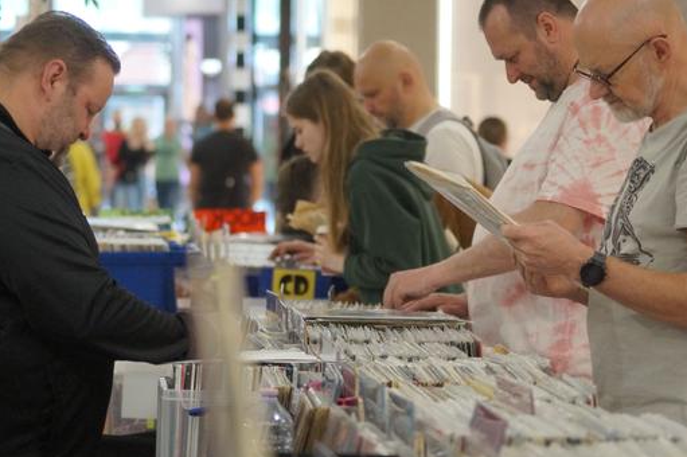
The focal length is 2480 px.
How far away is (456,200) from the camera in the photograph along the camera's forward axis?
5.32 m

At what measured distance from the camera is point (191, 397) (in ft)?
14.2

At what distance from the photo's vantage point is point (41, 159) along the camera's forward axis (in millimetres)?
5234

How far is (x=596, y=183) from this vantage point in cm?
603

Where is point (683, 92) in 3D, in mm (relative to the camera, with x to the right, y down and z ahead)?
(669, -269, 4892)

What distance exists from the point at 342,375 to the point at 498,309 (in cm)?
223

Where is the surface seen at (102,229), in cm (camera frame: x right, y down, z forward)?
(-108, 0, 1120)

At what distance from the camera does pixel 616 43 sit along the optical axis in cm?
484

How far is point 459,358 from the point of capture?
4747mm

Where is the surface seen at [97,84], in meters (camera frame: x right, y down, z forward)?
(-0.56, -0.33, 5.63)

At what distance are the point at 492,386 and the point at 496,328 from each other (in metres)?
2.33

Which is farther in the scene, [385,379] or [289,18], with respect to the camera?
[289,18]

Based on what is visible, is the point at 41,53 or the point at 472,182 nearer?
the point at 41,53

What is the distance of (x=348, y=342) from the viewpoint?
499cm

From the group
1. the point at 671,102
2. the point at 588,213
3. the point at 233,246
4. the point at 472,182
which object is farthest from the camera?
the point at 233,246

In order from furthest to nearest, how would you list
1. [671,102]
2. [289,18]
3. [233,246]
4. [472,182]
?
[289,18]
[233,246]
[472,182]
[671,102]

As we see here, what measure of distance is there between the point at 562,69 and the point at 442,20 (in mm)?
11182

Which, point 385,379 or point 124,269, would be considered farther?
point 124,269

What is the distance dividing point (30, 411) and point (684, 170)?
1492 mm

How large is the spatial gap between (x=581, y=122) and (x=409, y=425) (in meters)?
2.62

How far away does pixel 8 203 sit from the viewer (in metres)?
5.05

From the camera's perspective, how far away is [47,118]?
551cm

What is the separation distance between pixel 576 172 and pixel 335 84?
10.8 feet
